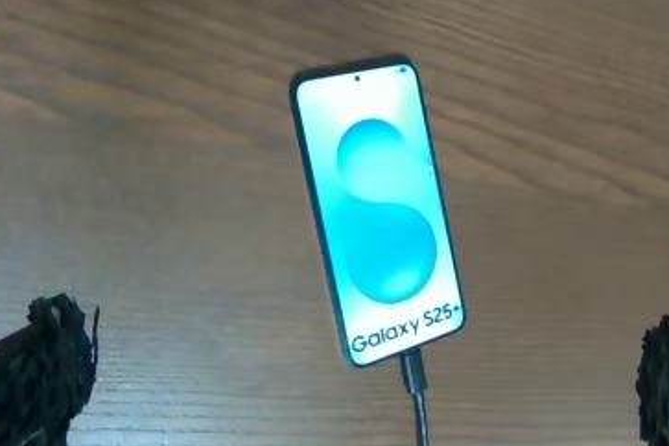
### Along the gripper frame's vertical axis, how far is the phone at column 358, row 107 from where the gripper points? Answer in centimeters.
5cm down.

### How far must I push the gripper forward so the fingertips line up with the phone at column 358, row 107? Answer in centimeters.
23cm.

